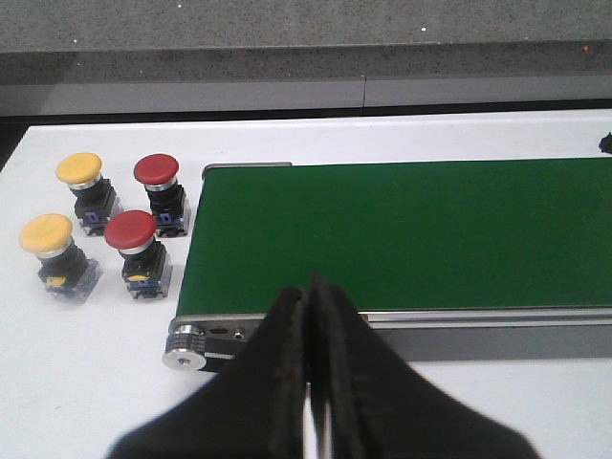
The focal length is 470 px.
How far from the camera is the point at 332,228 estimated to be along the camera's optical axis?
14.34 inches

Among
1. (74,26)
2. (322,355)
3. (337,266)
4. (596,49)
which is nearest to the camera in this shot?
(322,355)

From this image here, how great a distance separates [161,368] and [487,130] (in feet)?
1.427

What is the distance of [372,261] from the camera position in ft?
1.116

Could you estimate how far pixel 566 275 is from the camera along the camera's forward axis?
328mm

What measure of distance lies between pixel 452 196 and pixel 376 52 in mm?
214

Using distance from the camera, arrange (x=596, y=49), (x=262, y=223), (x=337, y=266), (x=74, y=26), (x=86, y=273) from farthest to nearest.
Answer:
(x=74, y=26)
(x=596, y=49)
(x=86, y=273)
(x=262, y=223)
(x=337, y=266)

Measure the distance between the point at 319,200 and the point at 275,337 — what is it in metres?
0.299

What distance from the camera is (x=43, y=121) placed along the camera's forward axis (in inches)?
23.09

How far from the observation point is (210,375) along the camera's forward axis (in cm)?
35.3

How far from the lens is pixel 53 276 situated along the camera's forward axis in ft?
1.238

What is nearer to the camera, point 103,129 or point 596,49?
point 596,49

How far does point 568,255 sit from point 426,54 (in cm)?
27.9

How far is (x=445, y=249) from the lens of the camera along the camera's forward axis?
0.347 meters

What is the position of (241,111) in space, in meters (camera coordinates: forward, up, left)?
(0.582, 0.120, 0.081)

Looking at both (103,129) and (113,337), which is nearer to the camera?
(113,337)

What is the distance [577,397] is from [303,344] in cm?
32.7

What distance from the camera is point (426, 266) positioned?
1.104ft

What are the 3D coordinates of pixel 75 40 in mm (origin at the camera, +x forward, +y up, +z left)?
(528, 187, 259)

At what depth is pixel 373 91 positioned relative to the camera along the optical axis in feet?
1.847

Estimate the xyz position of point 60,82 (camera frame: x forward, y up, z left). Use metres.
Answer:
(0.546, 0.145, 0.284)

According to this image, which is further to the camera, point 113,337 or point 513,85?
point 513,85

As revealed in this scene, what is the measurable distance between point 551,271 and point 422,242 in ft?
0.292
